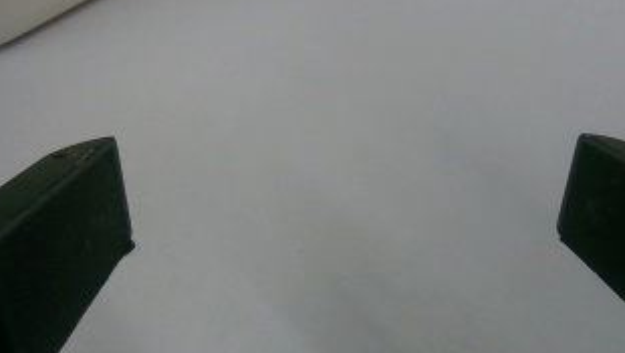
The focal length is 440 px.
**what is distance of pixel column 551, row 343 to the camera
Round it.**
approximately 16 cm

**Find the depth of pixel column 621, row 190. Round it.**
approximately 8 cm

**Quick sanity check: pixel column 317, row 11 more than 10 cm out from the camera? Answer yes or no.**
yes

